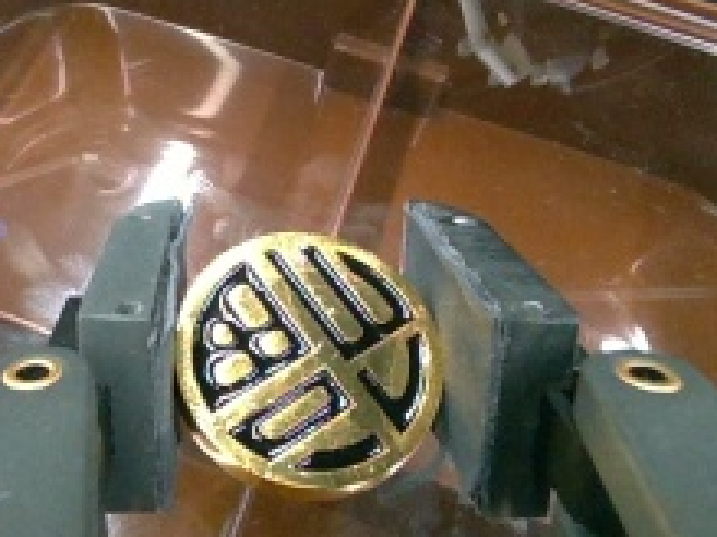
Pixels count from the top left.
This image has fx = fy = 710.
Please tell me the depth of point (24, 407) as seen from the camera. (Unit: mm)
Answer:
63 millimetres.
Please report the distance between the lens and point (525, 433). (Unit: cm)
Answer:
8 centimetres.
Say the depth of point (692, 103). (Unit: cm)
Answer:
21 centimetres.
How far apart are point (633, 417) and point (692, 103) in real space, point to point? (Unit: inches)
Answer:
7 inches.
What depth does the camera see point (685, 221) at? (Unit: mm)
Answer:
235 millimetres.
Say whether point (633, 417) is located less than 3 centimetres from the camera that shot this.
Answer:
No.
